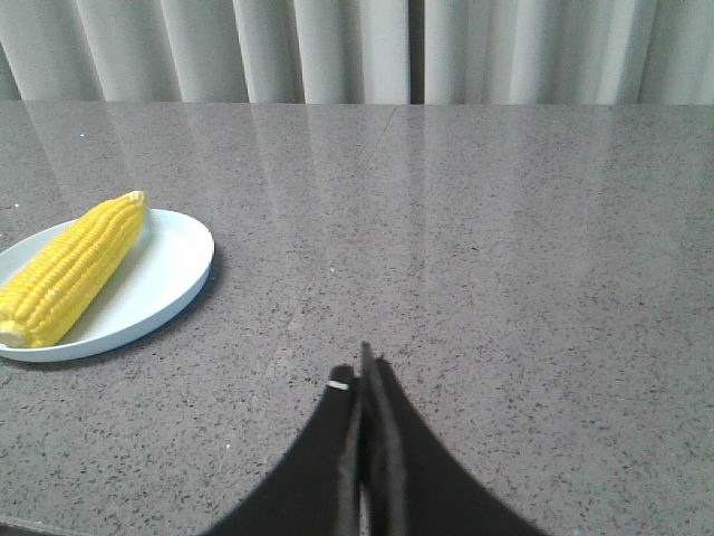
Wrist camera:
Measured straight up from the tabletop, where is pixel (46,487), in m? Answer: Its height is 0.000 meters.
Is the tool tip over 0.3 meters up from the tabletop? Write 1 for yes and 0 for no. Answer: 0.
